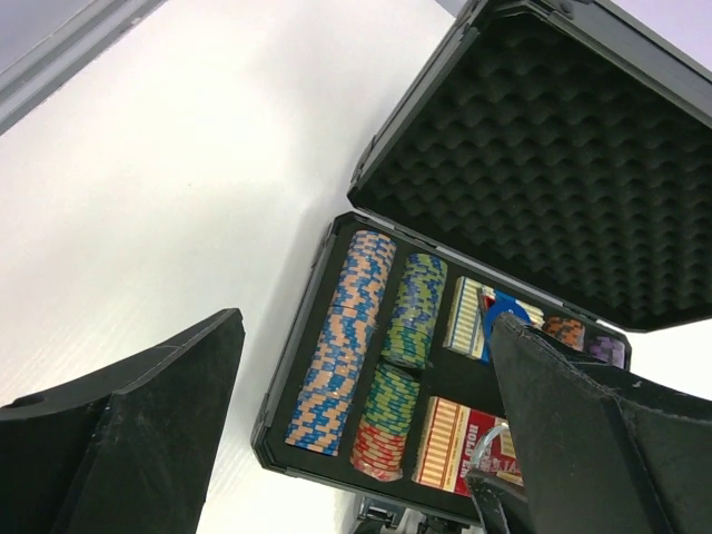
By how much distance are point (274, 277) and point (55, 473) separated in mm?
325

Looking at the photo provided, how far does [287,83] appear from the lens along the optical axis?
43.7cm

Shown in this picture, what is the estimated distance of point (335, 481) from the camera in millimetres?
312

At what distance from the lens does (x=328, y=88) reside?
0.45 m

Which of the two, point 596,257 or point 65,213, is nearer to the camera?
point 65,213

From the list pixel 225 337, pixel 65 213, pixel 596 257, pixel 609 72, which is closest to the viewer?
pixel 225 337

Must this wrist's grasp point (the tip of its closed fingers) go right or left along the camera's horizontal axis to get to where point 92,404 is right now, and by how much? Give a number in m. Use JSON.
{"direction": "left", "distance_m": 0.046}

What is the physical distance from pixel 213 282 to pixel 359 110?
0.774 feet

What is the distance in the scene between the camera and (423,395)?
0.35 m

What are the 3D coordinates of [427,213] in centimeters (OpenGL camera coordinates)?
(5.7, 4.7, -37.6)

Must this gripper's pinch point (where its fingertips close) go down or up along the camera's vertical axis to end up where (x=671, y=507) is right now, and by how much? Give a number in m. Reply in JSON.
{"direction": "down", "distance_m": 0.016}

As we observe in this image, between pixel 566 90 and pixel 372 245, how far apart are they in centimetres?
17.4

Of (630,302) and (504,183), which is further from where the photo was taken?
(630,302)

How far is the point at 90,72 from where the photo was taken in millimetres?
375

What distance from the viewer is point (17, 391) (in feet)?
0.99

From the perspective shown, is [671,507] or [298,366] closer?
[671,507]

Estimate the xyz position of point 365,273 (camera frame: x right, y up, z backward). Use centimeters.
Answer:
(0.3, -0.4, -34.3)

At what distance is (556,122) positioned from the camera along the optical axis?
0.27m

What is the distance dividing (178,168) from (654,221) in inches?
15.33

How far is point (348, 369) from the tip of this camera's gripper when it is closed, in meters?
0.18

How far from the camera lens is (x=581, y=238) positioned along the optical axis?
14.30 inches

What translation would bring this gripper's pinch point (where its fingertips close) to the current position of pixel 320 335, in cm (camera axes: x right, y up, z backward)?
(-3.2, -3.3, -18.4)

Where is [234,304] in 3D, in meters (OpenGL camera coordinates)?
(-0.108, -0.031, -0.367)

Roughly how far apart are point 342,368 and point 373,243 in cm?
10.3

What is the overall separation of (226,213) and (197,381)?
294 mm

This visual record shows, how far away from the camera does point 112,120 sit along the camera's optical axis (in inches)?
14.57

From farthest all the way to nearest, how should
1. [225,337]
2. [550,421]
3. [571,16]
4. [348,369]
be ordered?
[348,369] → [571,16] → [225,337] → [550,421]
